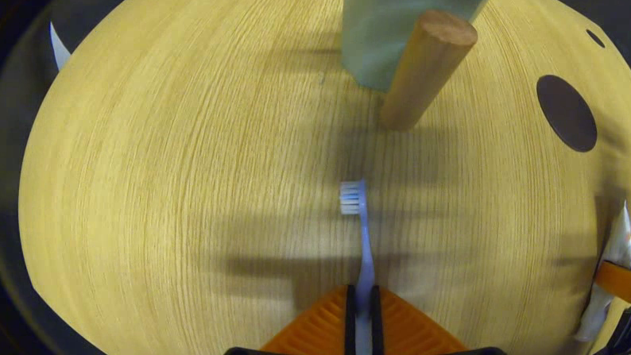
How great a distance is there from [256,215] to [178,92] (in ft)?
0.499

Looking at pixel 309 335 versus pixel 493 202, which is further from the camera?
pixel 493 202

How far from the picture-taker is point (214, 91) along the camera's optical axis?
0.196 metres

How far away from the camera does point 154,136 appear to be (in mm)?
195

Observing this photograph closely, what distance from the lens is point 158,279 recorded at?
17.1 cm

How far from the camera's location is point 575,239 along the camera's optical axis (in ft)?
0.440

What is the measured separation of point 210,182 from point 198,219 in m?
0.033

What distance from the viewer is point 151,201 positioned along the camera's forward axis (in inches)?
7.22

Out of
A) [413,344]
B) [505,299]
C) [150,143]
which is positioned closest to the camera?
[413,344]

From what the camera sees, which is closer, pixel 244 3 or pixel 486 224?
pixel 486 224

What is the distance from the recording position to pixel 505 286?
0.141 m

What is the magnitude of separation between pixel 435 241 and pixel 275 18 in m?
0.269

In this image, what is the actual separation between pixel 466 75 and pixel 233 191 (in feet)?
0.713

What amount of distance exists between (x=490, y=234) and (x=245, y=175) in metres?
0.186

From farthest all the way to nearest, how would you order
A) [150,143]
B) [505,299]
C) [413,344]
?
[150,143] → [505,299] → [413,344]

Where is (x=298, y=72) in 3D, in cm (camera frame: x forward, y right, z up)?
(19.0, -1.7, 9.6)

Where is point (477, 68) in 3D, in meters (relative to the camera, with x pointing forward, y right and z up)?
(0.175, 0.140, 0.115)

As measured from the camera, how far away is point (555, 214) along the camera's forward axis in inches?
5.67

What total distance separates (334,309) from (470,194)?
0.422 feet

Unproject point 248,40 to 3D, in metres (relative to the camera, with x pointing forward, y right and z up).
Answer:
(0.204, -0.070, 0.147)

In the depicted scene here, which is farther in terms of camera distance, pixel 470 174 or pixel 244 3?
pixel 244 3

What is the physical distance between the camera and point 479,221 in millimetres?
153

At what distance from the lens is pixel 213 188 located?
0.178 meters
